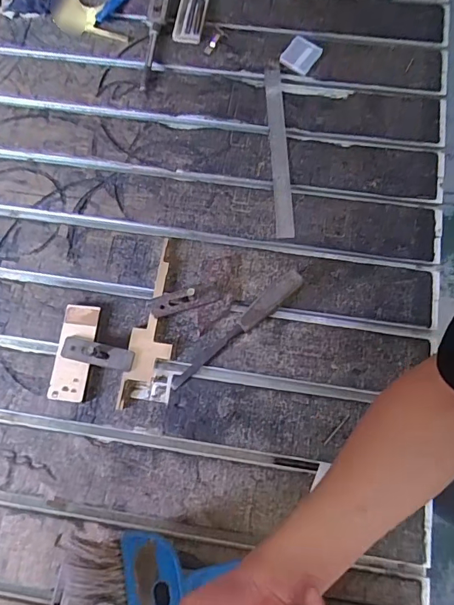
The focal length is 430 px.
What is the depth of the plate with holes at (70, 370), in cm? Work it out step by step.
Edges: (83, 305), (63, 401)
True span ≈ 13.7 cm
Span in pixels = √((83 - 63)² + (401 - 305)²) = 98 px
Depth = focal length × true span / span in pixels = 430 × 13.7 / 98 = 60.1 cm
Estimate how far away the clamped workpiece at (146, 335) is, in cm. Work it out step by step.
Edges: (167, 238), (136, 387)
True span ≈ 21.5 cm
Span in pixels = √((167 - 136)² + (387 - 238)²) = 152 px
Depth = focal length × true span / span in pixels = 430 × 21.5 / 152 = 60.8 cm
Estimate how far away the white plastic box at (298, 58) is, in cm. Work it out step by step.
Edges: (309, 40), (290, 70)
True span ≈ 5.9 cm
Span in pixels = √((309 - 290)² + (70 - 40)²) = 36 px
Depth = focal length × true span / span in pixels = 430 × 5.9 / 36 = 70.5 cm
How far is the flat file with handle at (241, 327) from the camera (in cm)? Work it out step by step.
Edges: (172, 388), (299, 273)
True span ≈ 23.7 cm
Span in pixels = √((299 - 172)² + (388 - 273)²) = 171 px
Depth = focal length × true span / span in pixels = 430 × 23.7 / 171 = 59.6 cm
